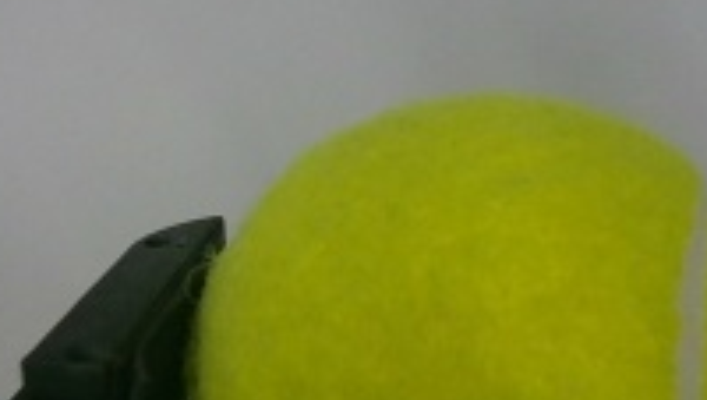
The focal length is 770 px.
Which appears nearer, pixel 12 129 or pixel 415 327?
pixel 415 327

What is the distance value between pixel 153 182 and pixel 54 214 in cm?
2.3

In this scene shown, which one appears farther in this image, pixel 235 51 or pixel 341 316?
pixel 235 51

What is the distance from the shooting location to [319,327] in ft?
0.22

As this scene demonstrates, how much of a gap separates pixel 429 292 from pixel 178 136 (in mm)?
131

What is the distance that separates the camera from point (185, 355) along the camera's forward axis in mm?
81

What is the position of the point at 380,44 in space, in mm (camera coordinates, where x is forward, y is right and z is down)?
(190, 7, -38)

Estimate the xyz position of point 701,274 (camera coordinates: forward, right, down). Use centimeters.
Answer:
(6.4, 3.0, 0.6)

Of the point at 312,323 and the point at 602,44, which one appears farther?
the point at 602,44

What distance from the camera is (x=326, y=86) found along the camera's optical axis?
0.19 m

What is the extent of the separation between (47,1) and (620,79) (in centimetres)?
14.0

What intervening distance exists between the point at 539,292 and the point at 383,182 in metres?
0.02

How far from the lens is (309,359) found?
0.07 m

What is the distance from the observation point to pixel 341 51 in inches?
7.44

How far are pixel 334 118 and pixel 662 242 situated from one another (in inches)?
5.00

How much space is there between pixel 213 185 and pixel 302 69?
3.5 cm

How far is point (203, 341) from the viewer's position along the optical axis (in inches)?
3.06

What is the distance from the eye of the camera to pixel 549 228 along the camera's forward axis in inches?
2.52

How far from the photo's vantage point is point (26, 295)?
0.17 meters

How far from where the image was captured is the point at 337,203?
0.07 m

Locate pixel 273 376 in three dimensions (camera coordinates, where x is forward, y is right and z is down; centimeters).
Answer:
(6.7, -0.7, 1.5)
